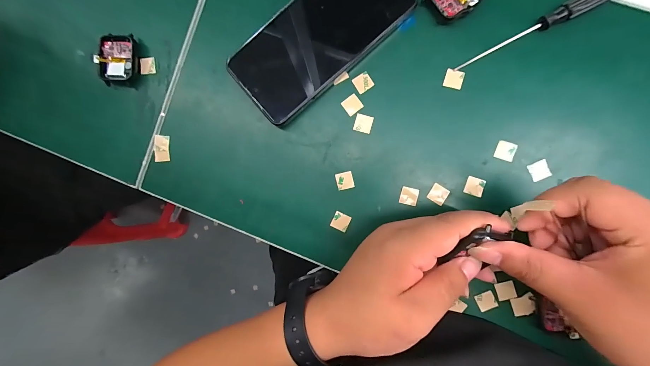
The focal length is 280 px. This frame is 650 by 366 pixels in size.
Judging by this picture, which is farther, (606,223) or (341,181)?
(341,181)

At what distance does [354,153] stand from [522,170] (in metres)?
0.14

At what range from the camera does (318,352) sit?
0.659ft

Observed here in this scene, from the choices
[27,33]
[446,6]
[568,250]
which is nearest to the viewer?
[568,250]

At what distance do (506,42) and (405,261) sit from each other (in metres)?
0.20

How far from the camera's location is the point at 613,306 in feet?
0.49

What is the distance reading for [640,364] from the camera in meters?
0.15

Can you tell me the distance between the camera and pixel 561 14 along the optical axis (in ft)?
0.73

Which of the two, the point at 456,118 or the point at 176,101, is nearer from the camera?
the point at 456,118

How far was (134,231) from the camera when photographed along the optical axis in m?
0.82

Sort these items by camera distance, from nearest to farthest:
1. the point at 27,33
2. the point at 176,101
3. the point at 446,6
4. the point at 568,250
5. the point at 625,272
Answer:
the point at 625,272
the point at 568,250
the point at 446,6
the point at 176,101
the point at 27,33

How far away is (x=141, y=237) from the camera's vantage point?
0.87m

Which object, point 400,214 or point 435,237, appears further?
point 400,214

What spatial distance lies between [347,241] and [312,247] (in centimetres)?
3.3

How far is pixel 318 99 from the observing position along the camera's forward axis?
254 millimetres

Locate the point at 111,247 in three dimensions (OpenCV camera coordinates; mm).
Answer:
(-822, 248, 1066)

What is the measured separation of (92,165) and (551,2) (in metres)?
0.47

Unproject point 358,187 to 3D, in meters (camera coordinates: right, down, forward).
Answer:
(0.031, 0.004, 0.254)

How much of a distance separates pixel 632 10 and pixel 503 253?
23.2 centimetres

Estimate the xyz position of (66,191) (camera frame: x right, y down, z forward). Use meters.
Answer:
(-0.449, 0.015, 0.481)

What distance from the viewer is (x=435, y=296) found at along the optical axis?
17.9 cm

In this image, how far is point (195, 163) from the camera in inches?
10.87

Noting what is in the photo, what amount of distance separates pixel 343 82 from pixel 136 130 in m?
0.27
